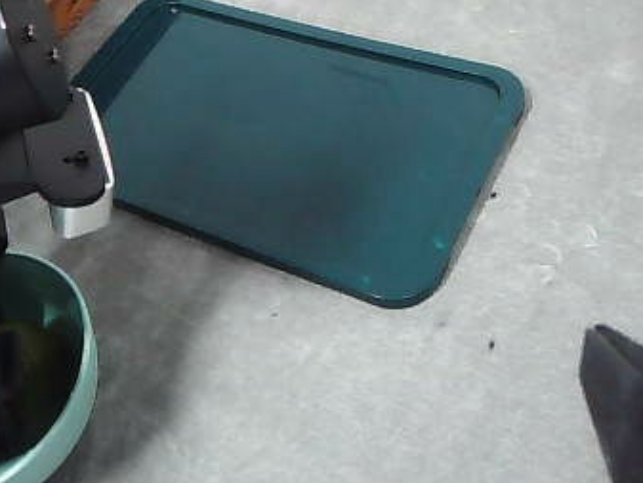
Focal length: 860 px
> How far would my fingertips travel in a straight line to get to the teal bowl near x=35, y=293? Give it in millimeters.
301 mm
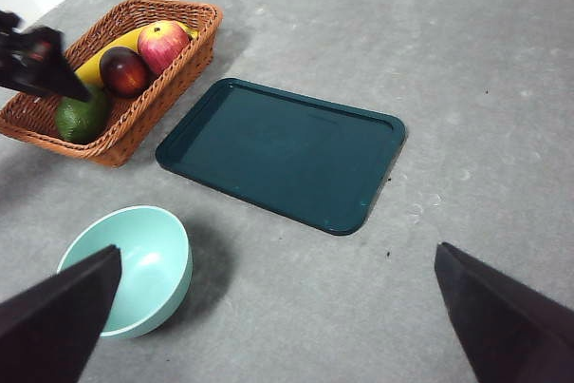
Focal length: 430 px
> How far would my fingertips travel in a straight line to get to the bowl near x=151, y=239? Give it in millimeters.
332 mm
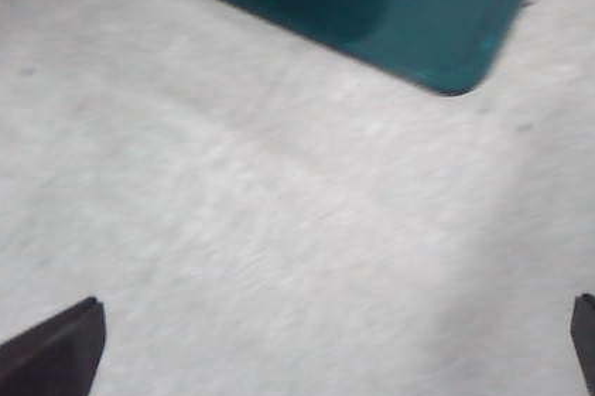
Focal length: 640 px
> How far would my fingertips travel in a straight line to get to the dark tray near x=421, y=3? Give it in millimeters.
308 mm
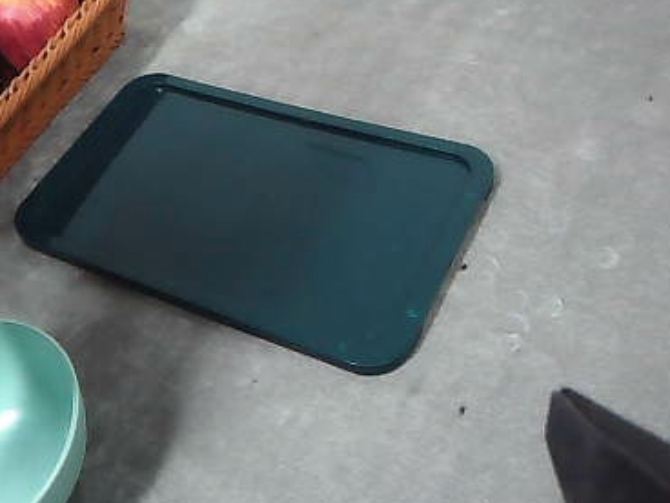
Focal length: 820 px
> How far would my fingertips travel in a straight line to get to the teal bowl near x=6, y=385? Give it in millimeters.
333 mm
